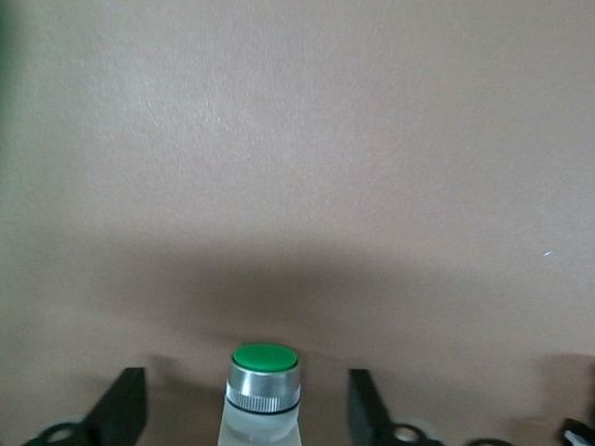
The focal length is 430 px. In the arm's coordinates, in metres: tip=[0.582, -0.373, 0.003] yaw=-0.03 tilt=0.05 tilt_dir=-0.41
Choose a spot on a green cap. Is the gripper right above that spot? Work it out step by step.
Green cap: pixel (256, 357)
Where the gripper would land: (247, 385)
Error right in the picture ≈ 0.005 m
Error up in the picture ≈ 0.014 m
Picture right, in the arm's axes = (cos(yaw), sin(yaw)) = (cos(-0.03), sin(-0.03)) = (1.000, -0.030)
Picture up, in the arm's axes = (-sin(yaw), cos(yaw)) = (0.030, 1.000)
Move = error right * picture right + error up * picture up = 0.005 * (1.000, -0.030) + 0.014 * (0.030, 1.000) = (0.005, 0.014) m
Goal = tip + move = (0.582, -0.373) + (0.005, 0.014) = (0.587, -0.359) m
Distance to move = sqrt(0.005^2 + 0.014^2) = 0.015 m
Lined up (within 0.02 m)? 0.015 < 0.02, so yes
